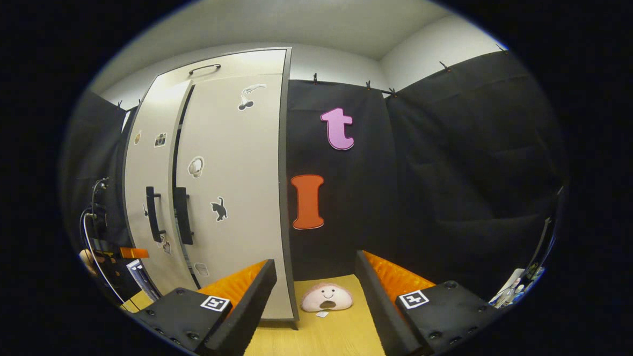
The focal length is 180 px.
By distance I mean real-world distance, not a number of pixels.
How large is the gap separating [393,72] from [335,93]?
1260 millimetres

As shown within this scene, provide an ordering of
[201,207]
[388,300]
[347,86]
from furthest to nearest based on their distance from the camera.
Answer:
[347,86]
[201,207]
[388,300]

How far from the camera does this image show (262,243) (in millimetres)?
364

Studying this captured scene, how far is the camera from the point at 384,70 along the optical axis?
1.679m

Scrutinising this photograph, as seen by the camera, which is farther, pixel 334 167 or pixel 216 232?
pixel 334 167

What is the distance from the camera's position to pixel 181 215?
11.46 inches

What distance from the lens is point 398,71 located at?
1.468m

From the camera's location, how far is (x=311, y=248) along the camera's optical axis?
2.877 ft

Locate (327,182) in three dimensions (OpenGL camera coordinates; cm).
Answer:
(5.9, -2.7, -93.4)

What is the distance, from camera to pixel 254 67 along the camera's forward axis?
41.5 cm

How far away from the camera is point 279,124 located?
1.321 feet

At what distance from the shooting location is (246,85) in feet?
1.289

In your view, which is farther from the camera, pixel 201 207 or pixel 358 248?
pixel 358 248

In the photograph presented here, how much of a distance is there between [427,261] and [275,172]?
0.999 metres

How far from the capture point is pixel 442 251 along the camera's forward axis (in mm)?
673

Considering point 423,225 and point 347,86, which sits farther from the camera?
point 347,86

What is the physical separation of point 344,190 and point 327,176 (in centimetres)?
12.8

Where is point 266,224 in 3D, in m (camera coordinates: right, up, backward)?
(-0.115, -0.122, -0.371)

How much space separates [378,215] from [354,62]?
6.752 ft

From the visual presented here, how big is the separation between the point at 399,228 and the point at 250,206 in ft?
3.125

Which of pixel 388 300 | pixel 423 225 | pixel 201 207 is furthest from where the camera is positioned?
pixel 423 225

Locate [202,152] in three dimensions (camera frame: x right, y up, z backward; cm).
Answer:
(-28.1, 7.5, -35.1)

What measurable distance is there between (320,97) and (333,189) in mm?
657
